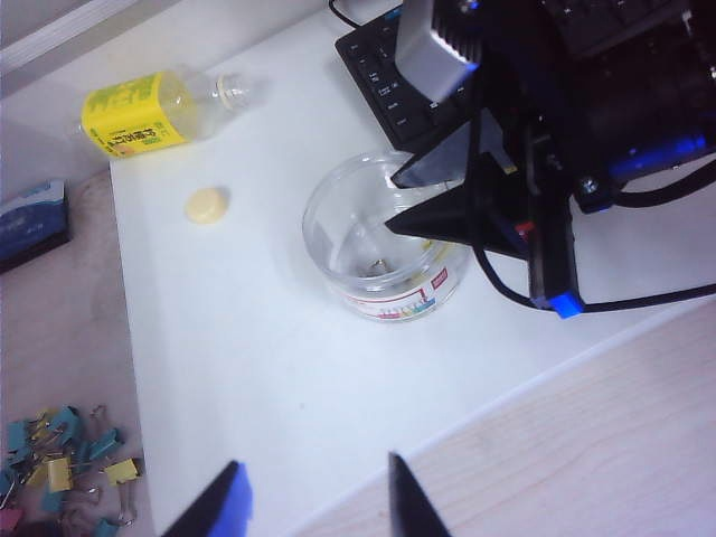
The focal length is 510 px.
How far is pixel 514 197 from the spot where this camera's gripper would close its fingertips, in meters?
0.16

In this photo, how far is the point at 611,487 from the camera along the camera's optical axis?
0.32 meters

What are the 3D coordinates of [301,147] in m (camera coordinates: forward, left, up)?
(0.463, 0.060, 0.112)

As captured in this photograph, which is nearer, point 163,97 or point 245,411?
point 245,411

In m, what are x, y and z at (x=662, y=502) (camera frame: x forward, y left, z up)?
(0.311, -0.181, -0.143)

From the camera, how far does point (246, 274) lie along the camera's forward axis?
41.2 cm

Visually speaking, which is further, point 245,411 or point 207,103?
point 207,103

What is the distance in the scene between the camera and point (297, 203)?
433 millimetres

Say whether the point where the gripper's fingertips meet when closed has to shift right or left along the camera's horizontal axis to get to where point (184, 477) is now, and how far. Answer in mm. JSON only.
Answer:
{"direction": "left", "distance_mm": 115}

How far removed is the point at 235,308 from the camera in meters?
0.40

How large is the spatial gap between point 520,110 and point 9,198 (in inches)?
24.42

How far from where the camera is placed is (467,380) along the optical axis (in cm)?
32.2

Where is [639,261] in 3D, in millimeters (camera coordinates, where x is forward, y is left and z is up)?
(326, -174, 6)

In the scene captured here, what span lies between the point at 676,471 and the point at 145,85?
1.702 ft

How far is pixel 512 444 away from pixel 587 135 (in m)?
0.23

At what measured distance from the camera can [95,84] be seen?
0.54 m

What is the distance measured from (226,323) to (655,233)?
1.016 feet

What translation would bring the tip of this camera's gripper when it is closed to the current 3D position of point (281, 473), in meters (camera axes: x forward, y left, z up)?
(0.233, 0.046, -0.093)

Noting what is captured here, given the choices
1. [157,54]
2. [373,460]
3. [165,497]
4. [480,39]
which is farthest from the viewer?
[157,54]

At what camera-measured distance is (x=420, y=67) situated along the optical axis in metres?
0.19

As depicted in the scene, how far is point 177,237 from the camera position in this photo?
45.3 cm

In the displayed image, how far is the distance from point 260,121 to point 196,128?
0.06 metres

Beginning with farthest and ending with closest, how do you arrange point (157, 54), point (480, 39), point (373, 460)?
1. point (157, 54)
2. point (373, 460)
3. point (480, 39)

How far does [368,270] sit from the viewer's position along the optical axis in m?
0.38

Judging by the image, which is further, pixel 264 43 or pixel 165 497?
pixel 264 43

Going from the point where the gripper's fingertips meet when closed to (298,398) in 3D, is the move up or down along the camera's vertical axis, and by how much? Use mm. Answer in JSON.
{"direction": "down", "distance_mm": 51}

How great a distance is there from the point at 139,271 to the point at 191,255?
0.168 feet
